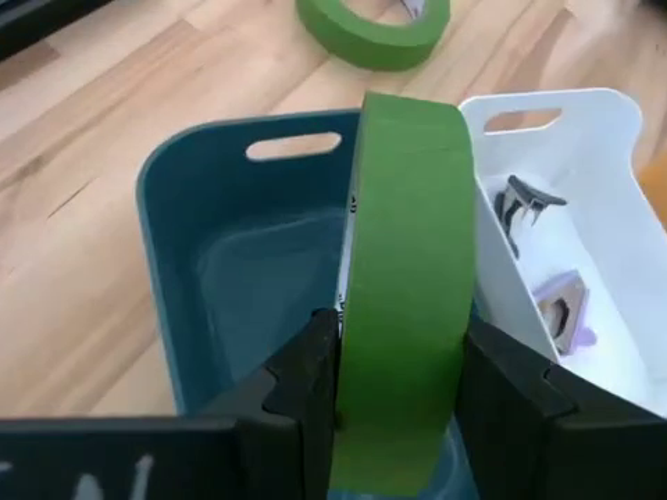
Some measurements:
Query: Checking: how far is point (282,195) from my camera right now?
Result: 25.3 cm
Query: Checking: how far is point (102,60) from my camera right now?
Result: 28.8 cm
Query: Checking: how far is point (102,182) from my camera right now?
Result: 25.4 cm
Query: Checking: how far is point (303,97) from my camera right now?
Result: 31.1 cm
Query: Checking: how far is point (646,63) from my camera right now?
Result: 43.3 cm
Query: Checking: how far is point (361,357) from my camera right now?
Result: 9.1 cm
